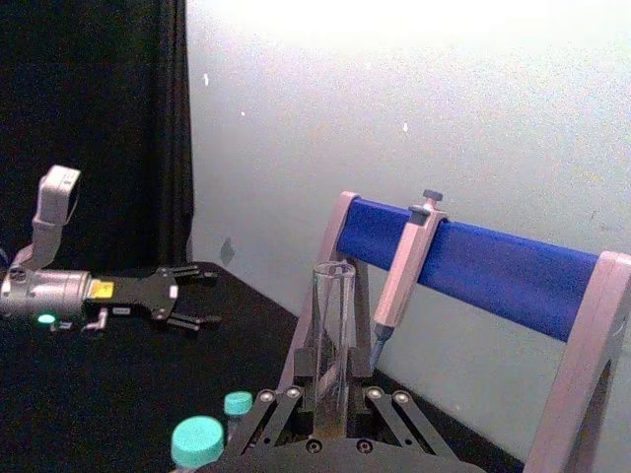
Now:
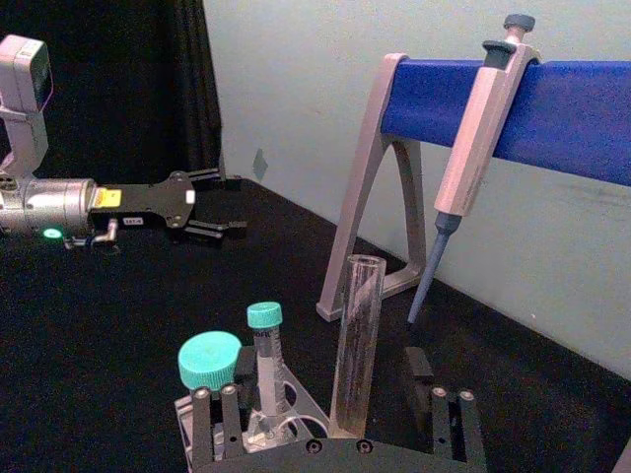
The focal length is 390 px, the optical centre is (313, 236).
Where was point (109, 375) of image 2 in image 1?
[80, 456]
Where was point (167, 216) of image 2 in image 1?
[152, 308]
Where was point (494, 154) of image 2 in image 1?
[418, 281]
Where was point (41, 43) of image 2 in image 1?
[77, 172]
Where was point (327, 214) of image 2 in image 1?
[289, 305]
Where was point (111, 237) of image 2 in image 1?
[102, 326]
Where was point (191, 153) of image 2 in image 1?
[163, 238]
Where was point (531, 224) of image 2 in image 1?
[454, 329]
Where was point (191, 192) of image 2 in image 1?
[174, 287]
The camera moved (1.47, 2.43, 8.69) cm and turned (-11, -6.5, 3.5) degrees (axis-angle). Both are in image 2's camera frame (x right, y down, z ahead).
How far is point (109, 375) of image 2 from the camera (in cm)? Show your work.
In image 1: (80, 456)
Lens distortion: small
Without the rotation = (80, 456) rotated by (11, 6.5, -3.5) degrees = (162, 368)
Shift in x = 162 - 109 = 53 px
Pixels from centre = 162 - 313 = -151 px
Depth = (focal length · move right - pixels from centre · move ahead) / shift = (390 · 1.47 - (-151) · 8.69) / 53 = (573.3 - (-1312.19)) / 53 = 1885.49 / 53 = 35.6 cm
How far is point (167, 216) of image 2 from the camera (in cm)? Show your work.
In image 1: (152, 308)
Lens distortion: small
Without the rotation = (152, 308) rotated by (11, 6.5, -3.5) degrees = (206, 239)
Shift in x = 206 - 167 = 39 px
Pixels from centre = 206 - 313 = -107 px
Depth = (focal length · move right - pixels from centre · move ahead) / shift = (390 · 1.47 - (-107) · 8.69) / 39 = (573.3 - (-929.83)) / 39 = 1503.13 / 39 = 38.5 cm
